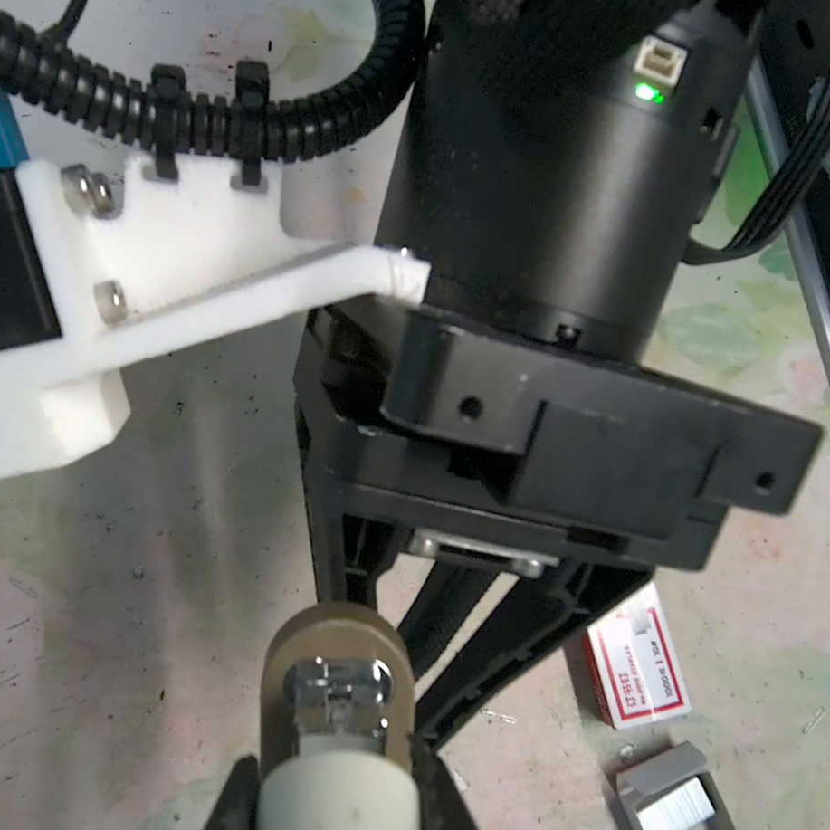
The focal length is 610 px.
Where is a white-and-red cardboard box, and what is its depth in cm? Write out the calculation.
Location: (637, 676)
Edge pixels: (591, 670), (672, 647)
Span in the image = sqrt((672 - 591)^2 + (670 - 647)^2) = 84 px
True span: about 3.1 cm
Distance = focal length * true span / span in the image = 610 * 3.1 / 84 = 22.5 cm
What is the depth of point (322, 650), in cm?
9.2
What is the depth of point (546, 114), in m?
0.09
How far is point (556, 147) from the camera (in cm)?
9.4
